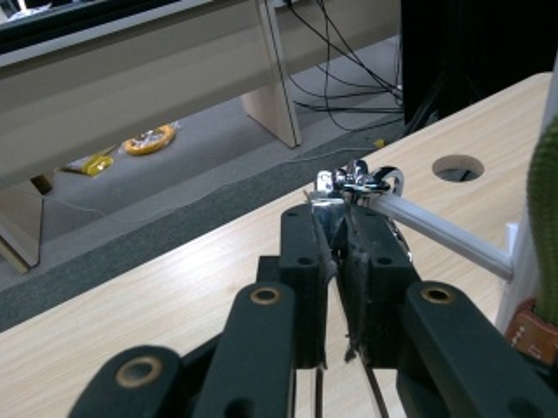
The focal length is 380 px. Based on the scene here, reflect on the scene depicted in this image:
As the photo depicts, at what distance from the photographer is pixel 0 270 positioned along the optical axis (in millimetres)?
1556

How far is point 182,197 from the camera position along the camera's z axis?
169.5cm

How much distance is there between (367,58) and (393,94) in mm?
370

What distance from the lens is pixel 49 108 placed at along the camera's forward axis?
4.252 feet

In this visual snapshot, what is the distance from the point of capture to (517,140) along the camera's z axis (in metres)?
0.398

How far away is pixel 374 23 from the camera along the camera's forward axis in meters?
1.682

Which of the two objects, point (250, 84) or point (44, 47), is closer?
point (44, 47)

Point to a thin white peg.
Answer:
(443, 230)

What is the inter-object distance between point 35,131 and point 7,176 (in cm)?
19.2

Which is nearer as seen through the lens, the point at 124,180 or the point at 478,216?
the point at 478,216

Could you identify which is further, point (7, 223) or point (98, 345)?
point (7, 223)

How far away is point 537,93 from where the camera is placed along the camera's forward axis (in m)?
0.462

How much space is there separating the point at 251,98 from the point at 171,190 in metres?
0.658

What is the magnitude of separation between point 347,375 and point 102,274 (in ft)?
4.465

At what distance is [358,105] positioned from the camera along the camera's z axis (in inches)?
79.63

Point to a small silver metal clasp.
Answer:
[353, 185]

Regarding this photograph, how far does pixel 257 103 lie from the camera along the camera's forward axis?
6.484 ft

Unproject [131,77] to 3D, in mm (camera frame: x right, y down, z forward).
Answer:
(-518, -465, 1358)

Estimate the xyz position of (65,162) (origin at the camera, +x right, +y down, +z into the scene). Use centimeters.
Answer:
(-77.5, -16.8, 141.0)
